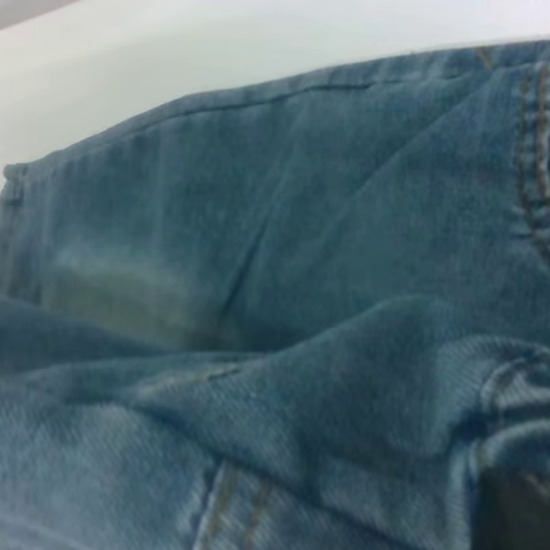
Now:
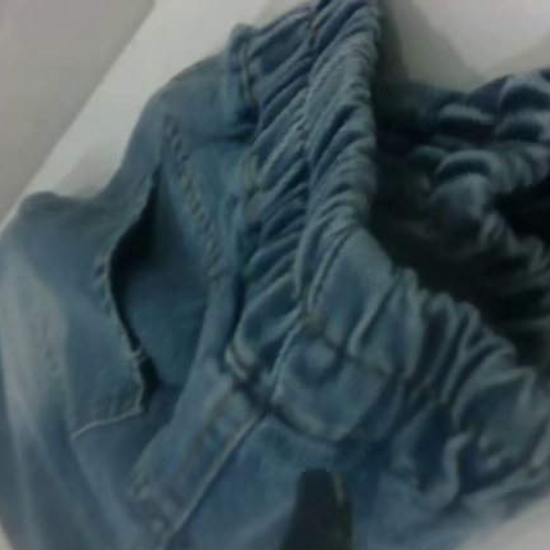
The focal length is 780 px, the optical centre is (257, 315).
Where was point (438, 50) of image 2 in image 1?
out of view
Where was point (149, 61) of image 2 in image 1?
out of view
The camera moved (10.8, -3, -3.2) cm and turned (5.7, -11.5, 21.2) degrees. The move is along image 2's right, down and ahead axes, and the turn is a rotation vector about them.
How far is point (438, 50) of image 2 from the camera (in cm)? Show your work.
Match in image 1: out of view, so can't triangulate
Depth by eye ~ 20.1 cm
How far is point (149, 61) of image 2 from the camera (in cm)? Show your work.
Match in image 1: out of view, so can't triangulate
Depth by eye ~ 36.3 cm
